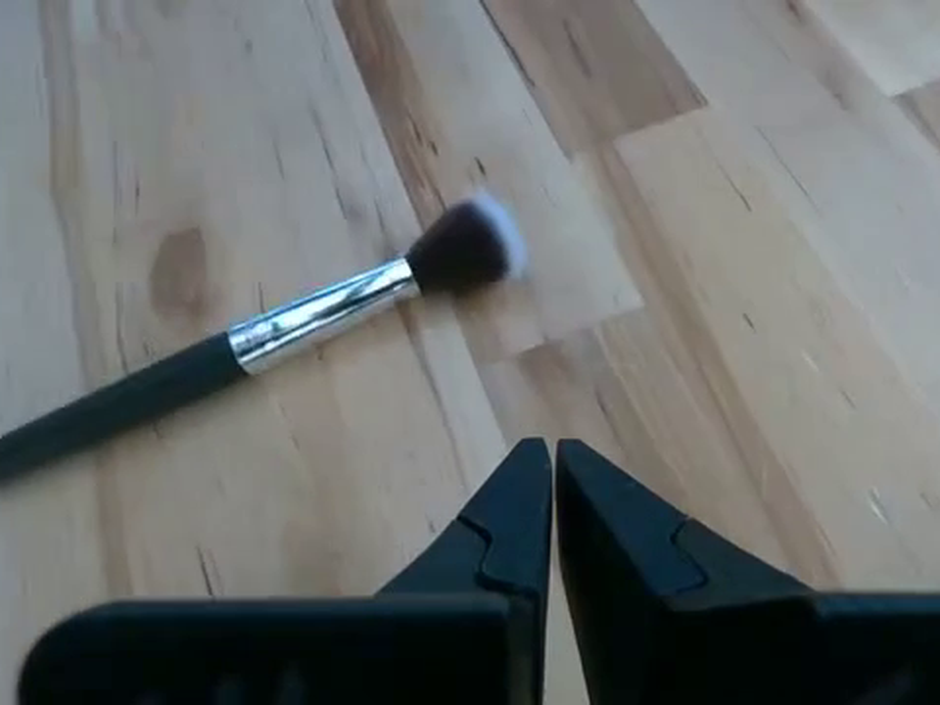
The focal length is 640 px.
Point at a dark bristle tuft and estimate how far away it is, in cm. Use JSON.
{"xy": [463, 255], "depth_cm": 15.1}
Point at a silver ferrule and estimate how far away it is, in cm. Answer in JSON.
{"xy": [273, 335], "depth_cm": 14.9}
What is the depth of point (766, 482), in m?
0.132
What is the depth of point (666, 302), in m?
0.152
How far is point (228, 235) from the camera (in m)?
0.172
